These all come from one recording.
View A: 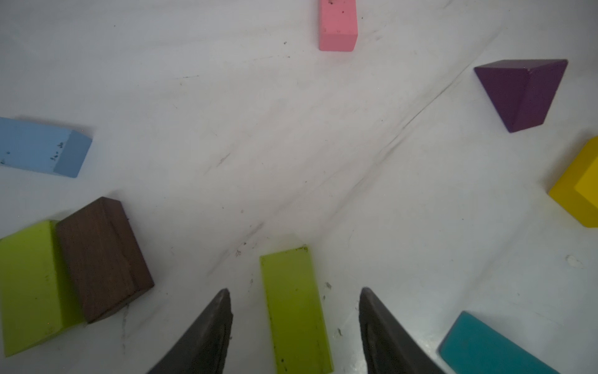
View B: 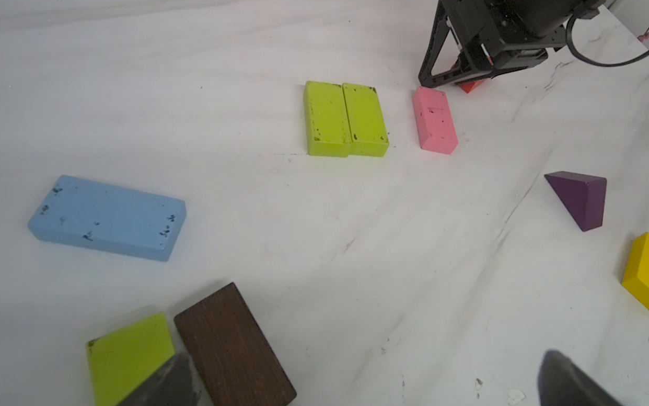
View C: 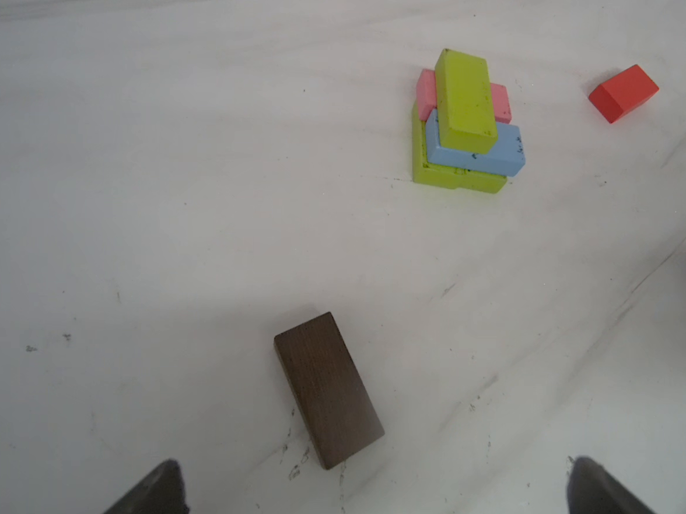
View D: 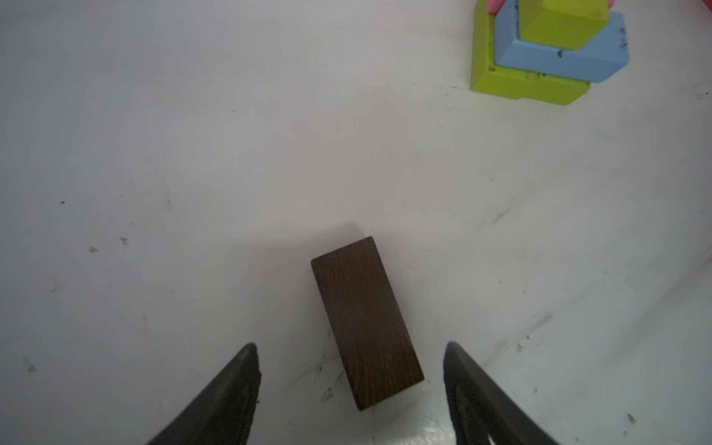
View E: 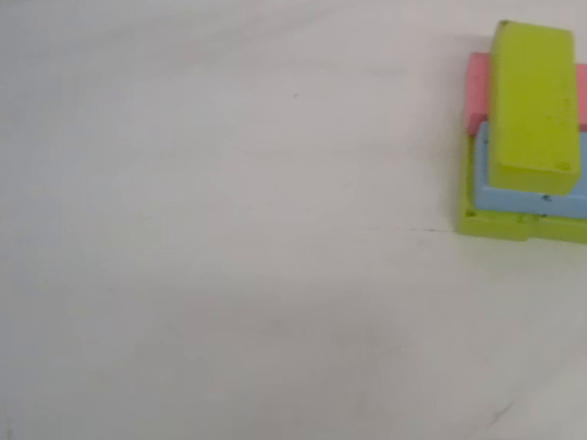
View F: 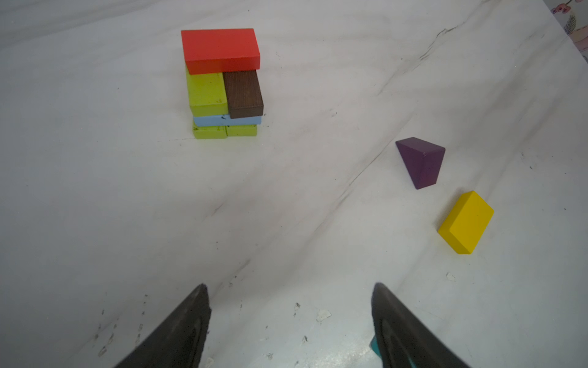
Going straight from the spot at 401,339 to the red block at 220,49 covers 20.4 cm.
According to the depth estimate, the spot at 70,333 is 14.8 cm from the camera.
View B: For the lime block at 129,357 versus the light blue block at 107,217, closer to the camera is the lime block.
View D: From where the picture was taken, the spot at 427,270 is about 12.5 cm away.
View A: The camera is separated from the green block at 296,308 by 11.6 cm.
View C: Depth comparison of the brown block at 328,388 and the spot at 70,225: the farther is the spot at 70,225.
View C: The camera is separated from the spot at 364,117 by 26.7 cm.
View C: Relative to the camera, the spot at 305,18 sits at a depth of 29.4 cm.
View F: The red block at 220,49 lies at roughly 16.9 cm from the camera.
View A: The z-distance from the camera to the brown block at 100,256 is 12.0 cm.
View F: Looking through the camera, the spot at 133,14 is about 23.8 cm away.
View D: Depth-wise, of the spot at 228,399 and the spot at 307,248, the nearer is the spot at 228,399.
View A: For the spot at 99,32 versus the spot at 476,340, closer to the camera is the spot at 476,340.
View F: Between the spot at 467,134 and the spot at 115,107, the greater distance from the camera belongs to the spot at 467,134.
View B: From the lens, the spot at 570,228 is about 28.3 cm away.
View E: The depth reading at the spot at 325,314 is 19.9 cm.
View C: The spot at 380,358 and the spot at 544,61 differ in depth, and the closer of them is the spot at 380,358.
